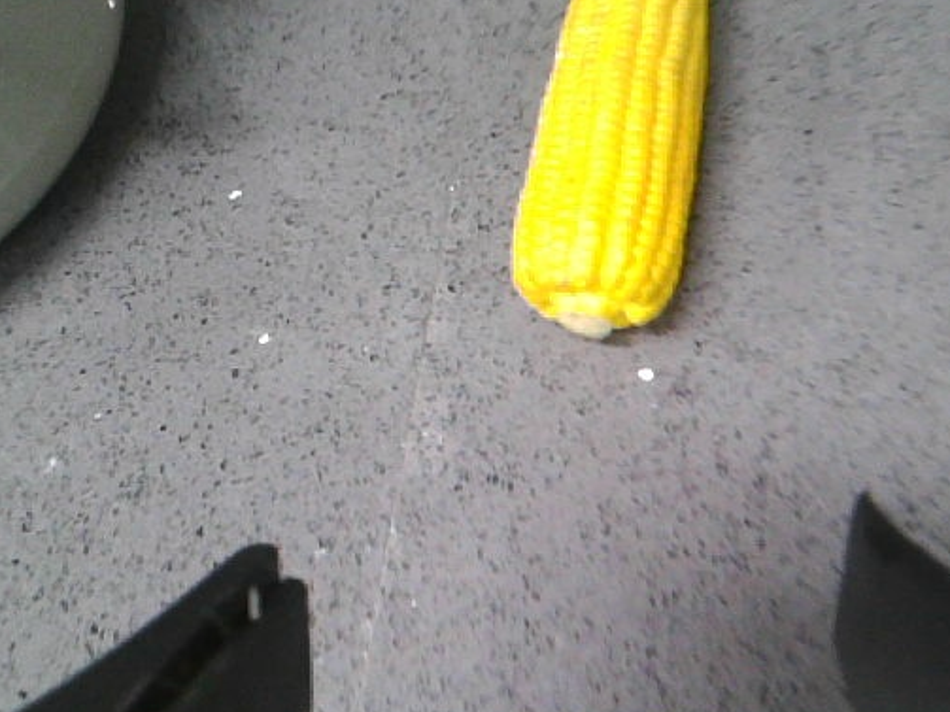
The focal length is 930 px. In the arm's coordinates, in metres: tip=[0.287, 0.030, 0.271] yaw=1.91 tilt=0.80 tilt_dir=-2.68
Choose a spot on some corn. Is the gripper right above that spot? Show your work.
Corn: pixel (622, 127)
Spot straight below the gripper: (643, 705)
Offset right in the picture ~ 0.005 m (measured parallel to the ground, though from here the point appears left of the landing spot)
Offset up in the picture ~ 0.155 m
Picture right, in the arm's axes = (cos(yaw), sin(yaw)) = (cos(1.91), sin(1.91)) = (-0.333, 0.943)
Picture up, in the arm's axes = (-sin(yaw), cos(yaw)) = (-0.943, -0.333)
Move = offset right * picture right + offset up * picture up = 0.005 * (-0.333, 0.943) + 0.155 * (-0.943, -0.333) = (-0.148, -0.047) m
New position = tip + move = (0.287, 0.030) + (-0.148, -0.047) = (0.139, -0.017) m
Distance to move = sqrt((-0.148)**2 + (-0.047)**2) = 0.155 m
Lined up (within 0.02 m)? 0.155 >= 0.02, so no
